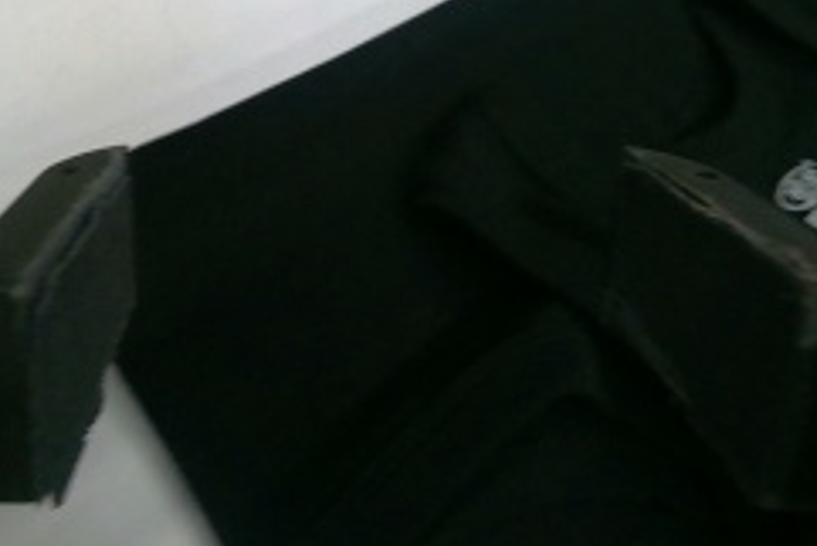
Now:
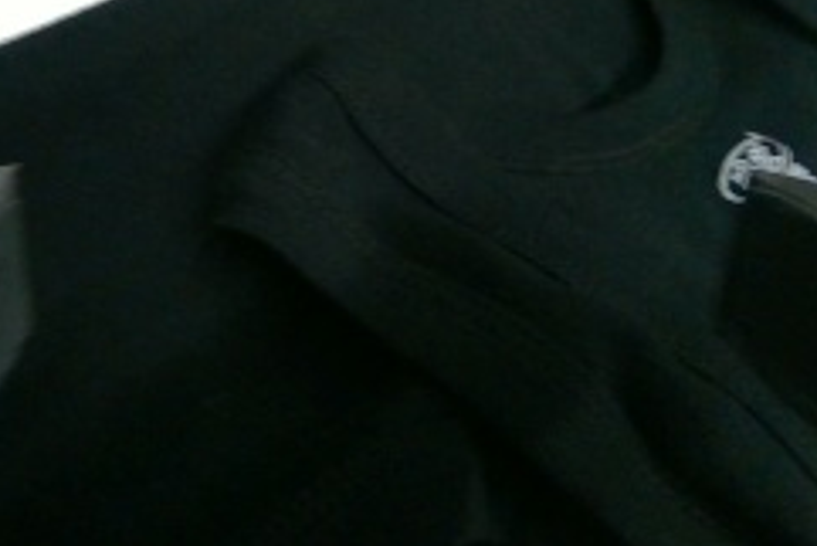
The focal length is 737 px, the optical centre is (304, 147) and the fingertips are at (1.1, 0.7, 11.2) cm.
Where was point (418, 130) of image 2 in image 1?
[548, 150]
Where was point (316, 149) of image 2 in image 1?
[481, 158]
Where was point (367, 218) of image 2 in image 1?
[519, 203]
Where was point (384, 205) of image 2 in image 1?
[529, 194]
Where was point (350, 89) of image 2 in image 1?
[500, 121]
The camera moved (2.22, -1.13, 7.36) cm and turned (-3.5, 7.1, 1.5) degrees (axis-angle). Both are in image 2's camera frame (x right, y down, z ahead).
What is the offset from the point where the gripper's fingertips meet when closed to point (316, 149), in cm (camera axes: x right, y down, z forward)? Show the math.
In image 1: (481, 158)
Lens distortion: small
Corrected for the turn = (481, 158) rotated by (3.5, -7.1, -1.5) degrees = (386, 110)
Shift in x = 386 - 316 = 70 px
Pixels from centre = 386 - 304 = 82 px
Depth = (focal length · move right - pixels from centre · move ahead) / shift = (737 · 2.22 - 82 · 7.36) / 70 = (1636.14 - 603.52) / 70 = 1032.62 / 70 = 14.8 cm
Right of the camera = (x - centre x) · depth / focal length = (316 - 304) · 14.8 / 737 = 0.2 cm
Down from the camera = (y - centre y) · depth / focal length = (149 - 147) · 14.8 / 737 = 0.0 cm
From the fingertips = (right, down, depth) - fingertips = (0.2, 0.0, 14.8) - (1.1, 0.7, 11.2) = (-0.9, -0.7, 3.6) cm
Between the fingers? no
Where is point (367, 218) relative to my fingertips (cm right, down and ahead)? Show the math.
In image 1: (519, 203)
Lens distortion: small
Corrected for the turn = (519, 203) rotated by (3.5, -7.1, -1.5) degrees = (423, 153)
Shift in y = 153 - 218 = -65 px
Pixels from centre = 153 - 147 = 6 px
Depth = (focal length · move down - pixels from centre · move ahead) / shift = (737 · (-1.13) - 6 · 7.36) / (-65) = (-832.81 - 44.16) / (-65) = -876.97 / (-65) = 13.5 cm
Right of the camera = (x - centre x) · depth / focal length = (367 - 304) · 13.5 / 737 = 1.2 cm
Down from the camera = (y - centre y) · depth / focal length = (218 - 147) · 13.5 / 737 = 1.3 cm
From the fingertips = (right, down, depth) - fingertips = (1.2, 1.3, 13.5) - (1.1, 0.7, 11.2) = (0.1, 0.6, 2.3) cm
Between the fingers? no
